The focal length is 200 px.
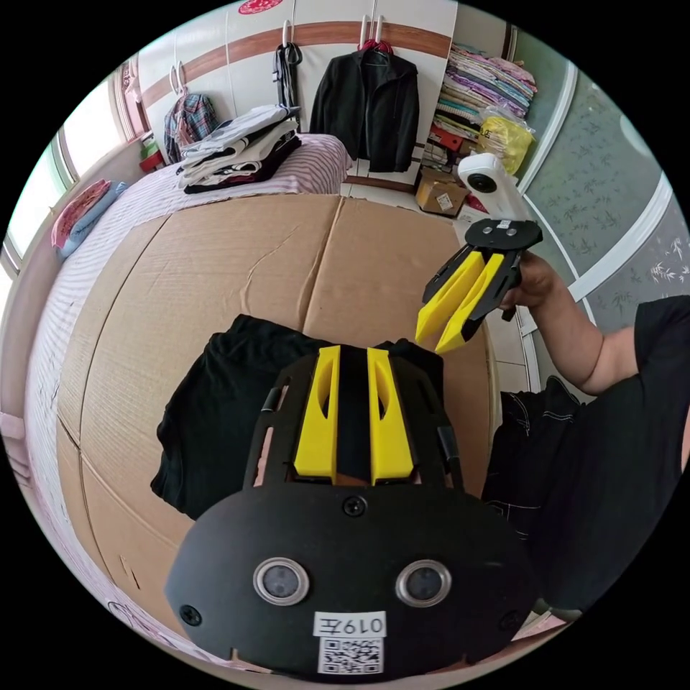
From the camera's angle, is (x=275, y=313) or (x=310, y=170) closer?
(x=275, y=313)

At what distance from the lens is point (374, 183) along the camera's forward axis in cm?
164.2

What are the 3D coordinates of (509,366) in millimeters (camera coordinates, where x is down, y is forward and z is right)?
(113, 1042, 1022)

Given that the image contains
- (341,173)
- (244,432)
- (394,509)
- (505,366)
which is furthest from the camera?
(505,366)

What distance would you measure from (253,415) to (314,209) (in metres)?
0.452

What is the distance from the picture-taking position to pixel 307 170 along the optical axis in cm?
55.5

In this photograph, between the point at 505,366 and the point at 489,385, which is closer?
the point at 489,385

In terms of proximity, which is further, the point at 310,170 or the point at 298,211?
the point at 310,170

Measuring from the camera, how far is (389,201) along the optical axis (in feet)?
5.274

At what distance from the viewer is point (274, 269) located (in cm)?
34.4

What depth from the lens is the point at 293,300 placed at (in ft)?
1.055

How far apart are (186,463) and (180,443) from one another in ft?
0.094

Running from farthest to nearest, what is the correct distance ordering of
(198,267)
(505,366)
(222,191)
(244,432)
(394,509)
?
(505,366)
(222,191)
(198,267)
(244,432)
(394,509)

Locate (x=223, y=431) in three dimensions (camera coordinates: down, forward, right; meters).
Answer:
(0.108, 0.222, -0.163)

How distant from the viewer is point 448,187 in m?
1.325

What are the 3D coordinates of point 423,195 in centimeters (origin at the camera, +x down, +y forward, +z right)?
(-144.2, 149.4, 70.7)

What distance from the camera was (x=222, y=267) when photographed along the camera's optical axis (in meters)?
0.345

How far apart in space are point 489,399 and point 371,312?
9.70 inches

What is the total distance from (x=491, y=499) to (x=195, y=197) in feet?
3.950

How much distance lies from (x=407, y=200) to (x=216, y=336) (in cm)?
217.6

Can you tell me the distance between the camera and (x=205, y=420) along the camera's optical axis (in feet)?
0.733

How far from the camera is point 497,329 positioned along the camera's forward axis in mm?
1134

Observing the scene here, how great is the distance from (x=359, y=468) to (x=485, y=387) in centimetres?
24.0
